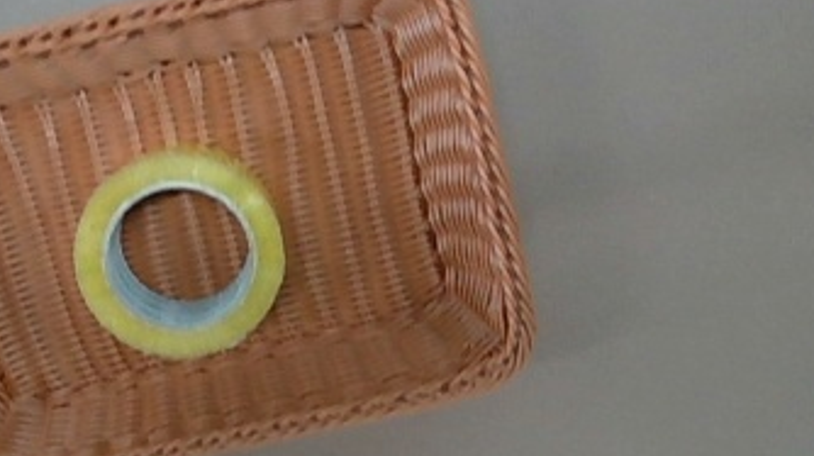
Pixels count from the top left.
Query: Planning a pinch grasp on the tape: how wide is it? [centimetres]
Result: 10.9 cm wide.
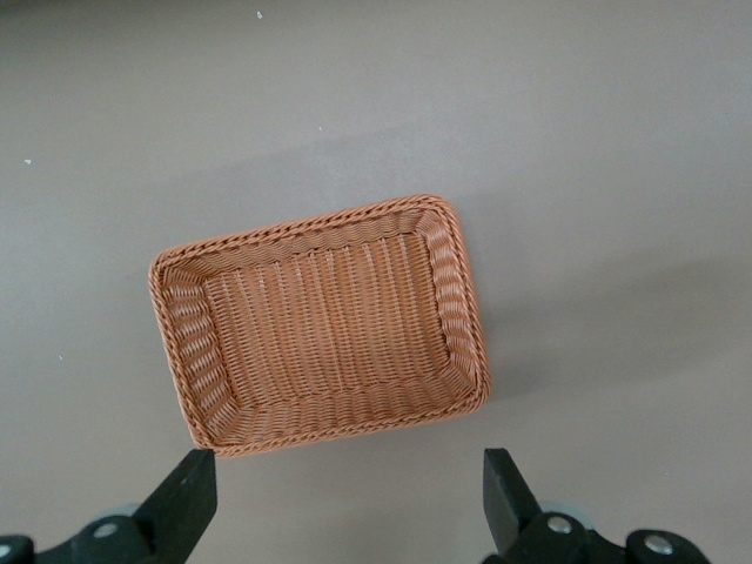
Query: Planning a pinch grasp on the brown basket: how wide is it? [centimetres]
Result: 24.0 cm wide.
